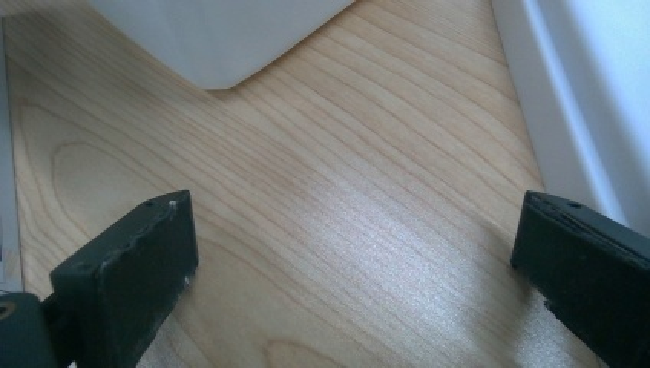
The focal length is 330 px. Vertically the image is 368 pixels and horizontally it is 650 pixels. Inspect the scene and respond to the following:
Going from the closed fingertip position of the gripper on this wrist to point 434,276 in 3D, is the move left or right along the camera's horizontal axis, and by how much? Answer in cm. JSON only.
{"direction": "right", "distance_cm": 2.3}

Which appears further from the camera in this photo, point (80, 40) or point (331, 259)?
point (80, 40)

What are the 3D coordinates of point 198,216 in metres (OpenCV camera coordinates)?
(-0.039, 0.010, 0.105)

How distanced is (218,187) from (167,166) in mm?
20

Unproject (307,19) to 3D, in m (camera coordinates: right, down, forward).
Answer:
(-0.006, -0.063, 0.127)

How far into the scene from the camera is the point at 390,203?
106mm

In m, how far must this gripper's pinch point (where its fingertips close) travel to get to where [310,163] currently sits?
0.021

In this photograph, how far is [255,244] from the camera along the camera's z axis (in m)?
0.100

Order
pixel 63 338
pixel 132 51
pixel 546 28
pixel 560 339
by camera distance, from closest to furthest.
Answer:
1. pixel 63 338
2. pixel 560 339
3. pixel 546 28
4. pixel 132 51

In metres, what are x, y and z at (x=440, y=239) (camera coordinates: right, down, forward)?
(0.035, 0.017, 0.100)

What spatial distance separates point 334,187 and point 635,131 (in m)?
0.083

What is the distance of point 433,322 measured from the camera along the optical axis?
90 mm

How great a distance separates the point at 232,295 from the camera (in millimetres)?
94

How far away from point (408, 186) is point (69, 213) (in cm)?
10.9

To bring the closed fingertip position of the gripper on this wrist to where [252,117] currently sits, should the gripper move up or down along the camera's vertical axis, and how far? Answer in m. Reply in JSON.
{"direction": "up", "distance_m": 0.033}

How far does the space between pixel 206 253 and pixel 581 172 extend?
0.112m

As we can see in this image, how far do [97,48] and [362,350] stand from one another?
0.508 feet

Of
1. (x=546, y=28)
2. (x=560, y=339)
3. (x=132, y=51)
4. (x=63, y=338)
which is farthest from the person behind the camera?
(x=132, y=51)

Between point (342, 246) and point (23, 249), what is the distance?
97 mm

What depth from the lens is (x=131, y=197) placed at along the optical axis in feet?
0.354

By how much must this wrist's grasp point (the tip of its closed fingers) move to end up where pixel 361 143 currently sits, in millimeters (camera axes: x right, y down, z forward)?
(4, -23, 4)

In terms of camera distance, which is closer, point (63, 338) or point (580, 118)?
point (63, 338)

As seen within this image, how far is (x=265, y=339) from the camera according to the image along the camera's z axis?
0.089 m

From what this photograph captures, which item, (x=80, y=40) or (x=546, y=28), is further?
(x=80, y=40)

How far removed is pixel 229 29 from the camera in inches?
4.11

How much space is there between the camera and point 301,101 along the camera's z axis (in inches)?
4.90

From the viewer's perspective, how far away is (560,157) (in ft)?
0.337
